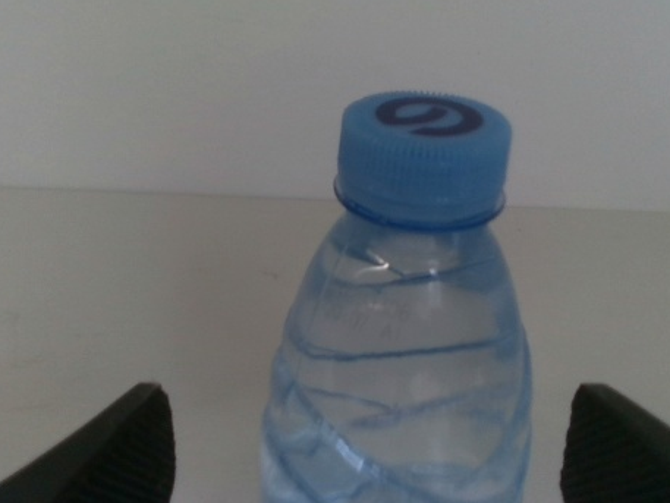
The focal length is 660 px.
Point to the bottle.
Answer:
[403,368]

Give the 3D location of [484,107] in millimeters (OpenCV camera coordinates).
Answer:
(93, -89, 413)

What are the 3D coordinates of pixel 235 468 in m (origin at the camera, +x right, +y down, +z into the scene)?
(-0.039, 0.084, 0.258)

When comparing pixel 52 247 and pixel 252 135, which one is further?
pixel 252 135

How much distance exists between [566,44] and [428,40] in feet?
0.27

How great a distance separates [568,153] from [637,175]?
4.9 centimetres

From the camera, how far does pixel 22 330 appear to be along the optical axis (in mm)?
326

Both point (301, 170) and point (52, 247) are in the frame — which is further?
point (301, 170)

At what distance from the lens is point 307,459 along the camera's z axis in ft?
0.86

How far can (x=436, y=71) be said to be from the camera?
402 mm

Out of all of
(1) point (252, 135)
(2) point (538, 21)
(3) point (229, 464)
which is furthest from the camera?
(1) point (252, 135)

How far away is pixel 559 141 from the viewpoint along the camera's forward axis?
42.2 centimetres

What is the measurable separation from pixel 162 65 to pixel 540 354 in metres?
0.28

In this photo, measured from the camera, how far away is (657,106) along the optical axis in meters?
0.41

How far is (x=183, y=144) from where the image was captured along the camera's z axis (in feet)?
1.42

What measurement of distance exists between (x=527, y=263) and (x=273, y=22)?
0.21 metres

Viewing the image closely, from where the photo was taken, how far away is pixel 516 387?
0.30 m

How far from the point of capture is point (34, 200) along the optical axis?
0.44 m
